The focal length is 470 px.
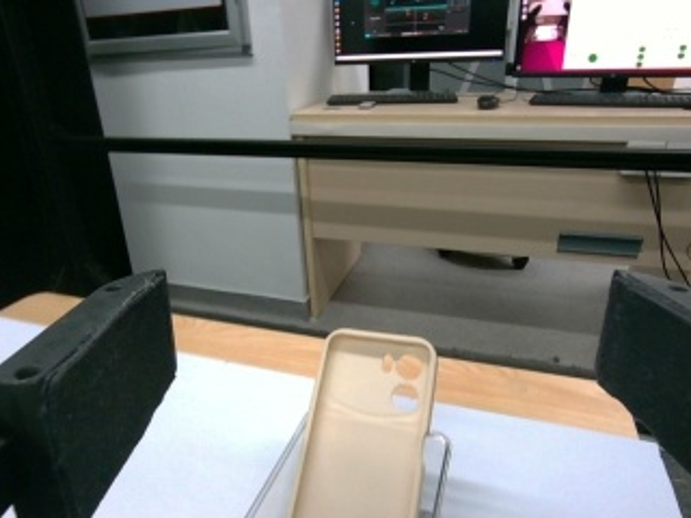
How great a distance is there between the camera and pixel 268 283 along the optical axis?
5.739 ft

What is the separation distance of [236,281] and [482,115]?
1.06 m

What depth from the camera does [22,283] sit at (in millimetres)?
1529

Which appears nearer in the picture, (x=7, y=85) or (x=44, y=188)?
(x=7, y=85)

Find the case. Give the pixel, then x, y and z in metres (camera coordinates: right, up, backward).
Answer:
(368, 443), at (0.015, -0.122, -0.308)

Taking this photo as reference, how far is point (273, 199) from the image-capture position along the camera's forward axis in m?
1.60

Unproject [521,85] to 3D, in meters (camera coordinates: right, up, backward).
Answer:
(0.630, 0.622, -1.675)

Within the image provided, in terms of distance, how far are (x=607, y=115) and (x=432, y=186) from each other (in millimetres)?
494

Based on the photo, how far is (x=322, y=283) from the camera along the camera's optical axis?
1.78 metres

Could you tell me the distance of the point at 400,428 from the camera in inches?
12.11

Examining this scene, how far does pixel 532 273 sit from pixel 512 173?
0.83 meters

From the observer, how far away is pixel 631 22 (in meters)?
1.36

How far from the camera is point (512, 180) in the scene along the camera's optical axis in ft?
4.41

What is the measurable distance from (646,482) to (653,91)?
4.822 feet

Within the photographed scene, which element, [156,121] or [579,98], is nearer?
[579,98]

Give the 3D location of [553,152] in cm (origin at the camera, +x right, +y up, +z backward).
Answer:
(43.6, 22.4, -98.1)

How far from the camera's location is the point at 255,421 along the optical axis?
1.383ft

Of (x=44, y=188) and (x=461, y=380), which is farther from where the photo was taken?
(x=44, y=188)
